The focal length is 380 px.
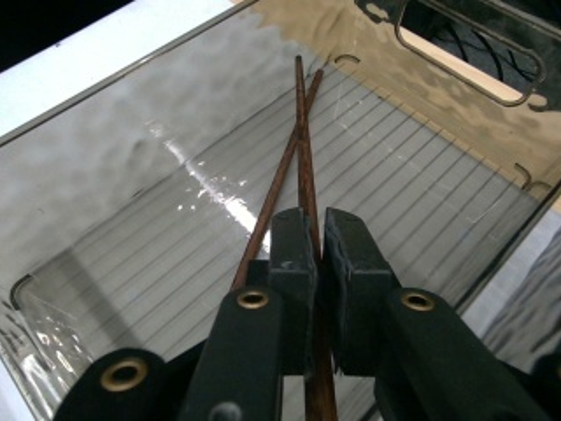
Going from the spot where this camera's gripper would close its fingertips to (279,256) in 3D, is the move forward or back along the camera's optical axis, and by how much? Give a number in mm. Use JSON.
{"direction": "back", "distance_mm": 33}

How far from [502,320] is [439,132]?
0.116m

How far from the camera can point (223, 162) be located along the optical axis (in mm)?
224

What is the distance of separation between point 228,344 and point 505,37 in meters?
0.205

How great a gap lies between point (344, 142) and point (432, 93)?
0.066 m

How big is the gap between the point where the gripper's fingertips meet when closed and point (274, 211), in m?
0.098

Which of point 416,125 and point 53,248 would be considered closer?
point 53,248

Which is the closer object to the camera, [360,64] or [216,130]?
[216,130]

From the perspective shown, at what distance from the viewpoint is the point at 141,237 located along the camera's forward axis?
202 mm

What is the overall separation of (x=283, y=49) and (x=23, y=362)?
0.668ft

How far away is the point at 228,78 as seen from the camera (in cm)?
20.6

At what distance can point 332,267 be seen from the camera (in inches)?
3.42

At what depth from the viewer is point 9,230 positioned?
167 mm

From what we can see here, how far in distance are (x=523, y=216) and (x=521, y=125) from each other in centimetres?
5.0

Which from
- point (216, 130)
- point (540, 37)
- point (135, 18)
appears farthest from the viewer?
point (135, 18)

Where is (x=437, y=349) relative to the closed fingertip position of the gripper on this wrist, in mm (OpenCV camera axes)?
(16, 14, -55)

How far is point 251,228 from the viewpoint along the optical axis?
0.204m

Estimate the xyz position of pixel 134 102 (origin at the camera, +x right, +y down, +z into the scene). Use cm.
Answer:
(-6.7, -4.9, 17.2)

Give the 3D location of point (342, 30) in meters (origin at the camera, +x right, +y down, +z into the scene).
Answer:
(0.041, -0.119, 0.252)

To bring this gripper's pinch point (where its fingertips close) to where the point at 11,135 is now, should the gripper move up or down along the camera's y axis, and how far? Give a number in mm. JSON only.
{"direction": "up", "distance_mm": 35}

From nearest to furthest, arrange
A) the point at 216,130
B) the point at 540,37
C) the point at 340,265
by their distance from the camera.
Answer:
the point at 340,265
the point at 540,37
the point at 216,130

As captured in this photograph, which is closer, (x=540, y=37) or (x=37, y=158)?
(x=37, y=158)

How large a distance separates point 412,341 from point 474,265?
0.517ft

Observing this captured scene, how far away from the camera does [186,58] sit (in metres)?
0.177

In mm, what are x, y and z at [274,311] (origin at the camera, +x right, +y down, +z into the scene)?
(-1, 17, 66)

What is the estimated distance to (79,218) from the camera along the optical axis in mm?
193

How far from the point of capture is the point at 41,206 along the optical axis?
0.560 feet
